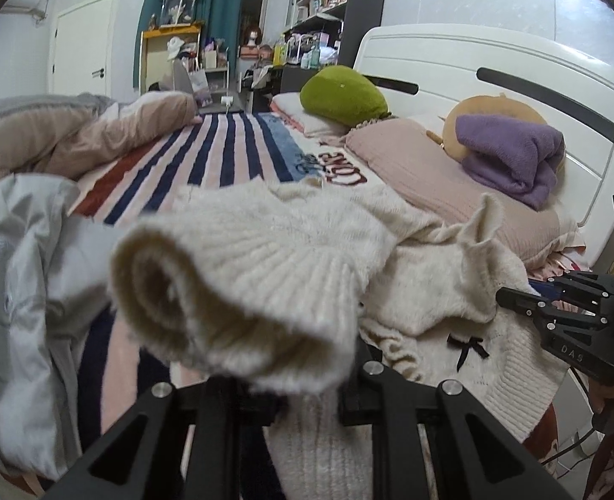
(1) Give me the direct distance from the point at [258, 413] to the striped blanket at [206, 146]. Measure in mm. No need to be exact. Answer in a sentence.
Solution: I'd say 793 mm.
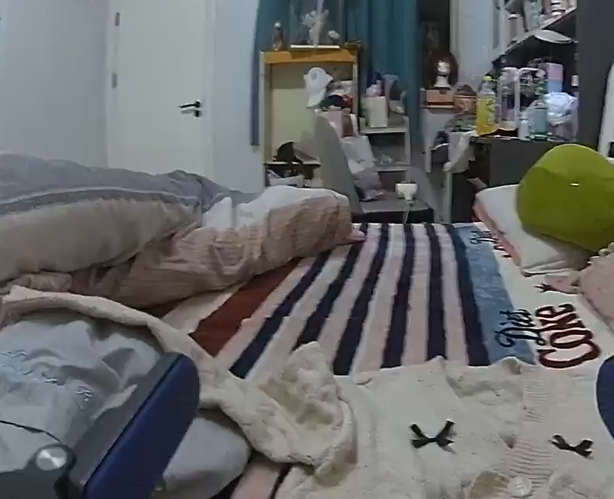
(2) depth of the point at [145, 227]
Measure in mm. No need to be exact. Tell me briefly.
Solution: About 811 mm from the camera.
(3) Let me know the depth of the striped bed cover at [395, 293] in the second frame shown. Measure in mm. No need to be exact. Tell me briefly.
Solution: Approximately 943 mm.
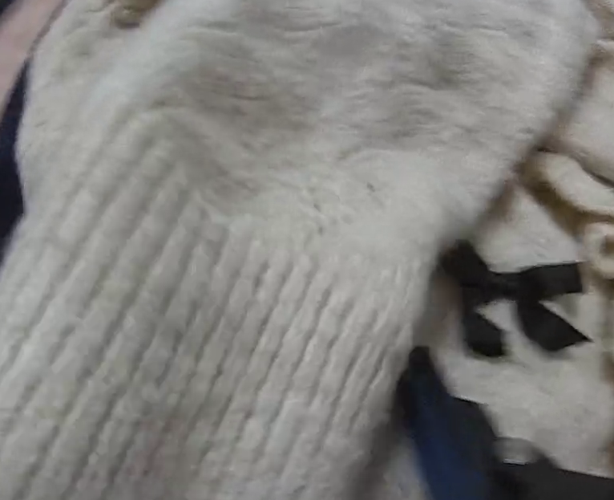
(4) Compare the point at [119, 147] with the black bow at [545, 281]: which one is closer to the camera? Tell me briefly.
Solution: The point at [119, 147], by the look of it.
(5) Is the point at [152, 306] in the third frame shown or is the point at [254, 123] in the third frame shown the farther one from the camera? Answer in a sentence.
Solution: The point at [254, 123] in the third frame shown is more distant.
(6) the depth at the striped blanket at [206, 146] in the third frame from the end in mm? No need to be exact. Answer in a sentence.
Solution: That's 706 mm.
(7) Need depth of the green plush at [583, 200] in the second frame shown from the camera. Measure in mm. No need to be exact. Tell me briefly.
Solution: Roughly 899 mm from the viewpoint.
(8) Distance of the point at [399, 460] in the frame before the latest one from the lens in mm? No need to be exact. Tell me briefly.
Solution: 387 mm, roughly.
